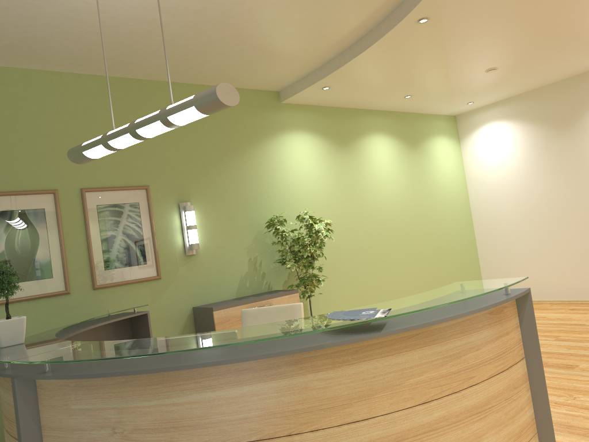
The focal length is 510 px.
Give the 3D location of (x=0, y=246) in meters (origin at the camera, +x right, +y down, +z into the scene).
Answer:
(-2.60, 0.23, 4.52)

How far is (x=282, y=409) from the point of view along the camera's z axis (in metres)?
2.04

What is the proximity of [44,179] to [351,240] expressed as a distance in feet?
13.0

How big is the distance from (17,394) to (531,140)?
311 inches

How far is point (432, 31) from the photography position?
16.3 ft

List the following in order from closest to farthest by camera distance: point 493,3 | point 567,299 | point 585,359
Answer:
point 493,3 → point 585,359 → point 567,299

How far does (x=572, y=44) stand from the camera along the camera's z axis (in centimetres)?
601

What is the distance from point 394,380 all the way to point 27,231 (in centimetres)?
386

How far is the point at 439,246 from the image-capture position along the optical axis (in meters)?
8.33

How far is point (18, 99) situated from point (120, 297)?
2103 mm

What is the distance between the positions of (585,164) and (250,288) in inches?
206

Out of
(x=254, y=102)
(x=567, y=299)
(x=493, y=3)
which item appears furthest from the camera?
(x=567, y=299)

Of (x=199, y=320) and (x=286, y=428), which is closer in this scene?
(x=286, y=428)

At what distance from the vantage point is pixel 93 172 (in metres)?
5.10

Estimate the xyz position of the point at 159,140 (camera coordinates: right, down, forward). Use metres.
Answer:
(-1.47, -0.88, 5.57)

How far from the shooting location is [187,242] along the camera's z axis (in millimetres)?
5585

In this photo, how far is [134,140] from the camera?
3.13 m

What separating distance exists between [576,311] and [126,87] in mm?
6580

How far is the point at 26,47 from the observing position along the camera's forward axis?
4.41m

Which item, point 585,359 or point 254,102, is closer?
point 585,359

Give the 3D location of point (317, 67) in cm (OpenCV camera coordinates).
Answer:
(27, -180, 596)

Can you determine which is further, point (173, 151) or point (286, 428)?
point (173, 151)

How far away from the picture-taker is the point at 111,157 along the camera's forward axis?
523cm
